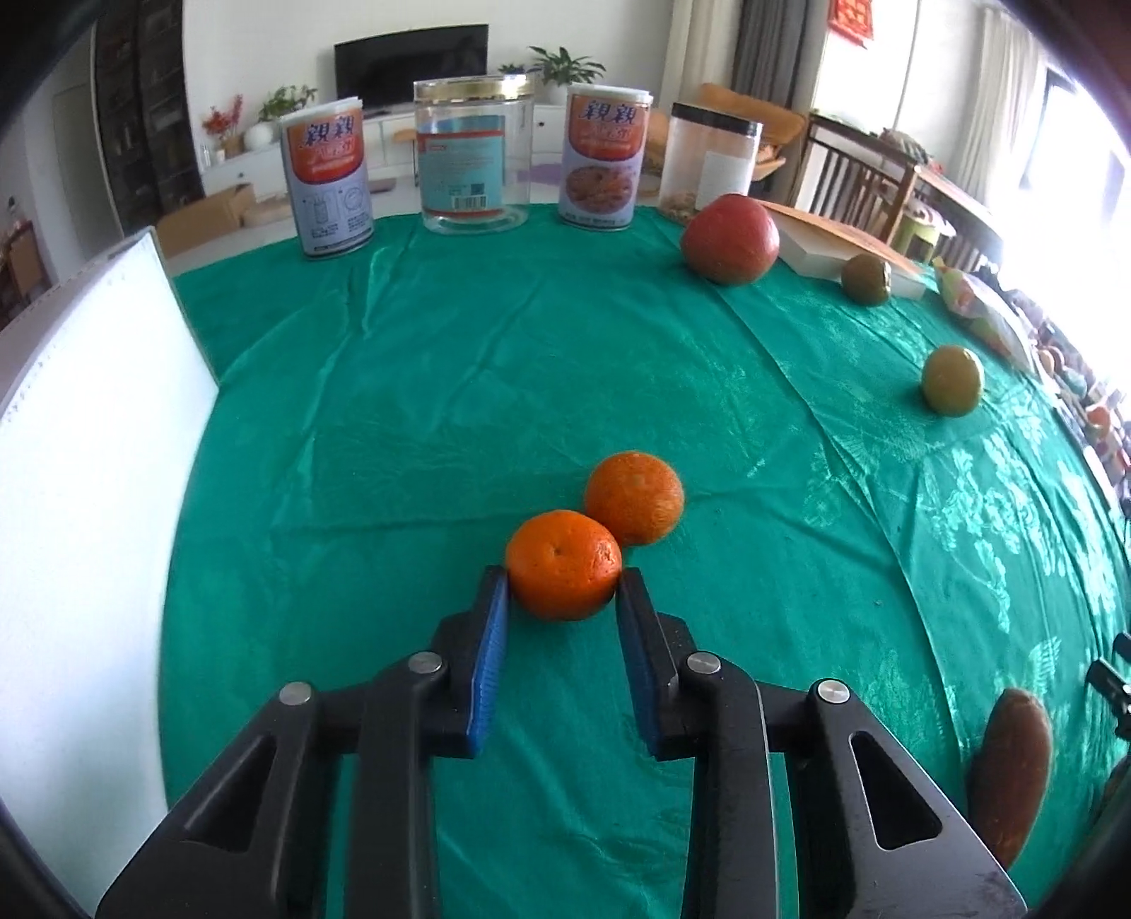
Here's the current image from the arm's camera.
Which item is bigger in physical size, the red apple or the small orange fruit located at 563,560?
red apple
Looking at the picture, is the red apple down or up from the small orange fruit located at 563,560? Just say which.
up
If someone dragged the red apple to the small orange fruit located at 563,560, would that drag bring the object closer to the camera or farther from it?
closer
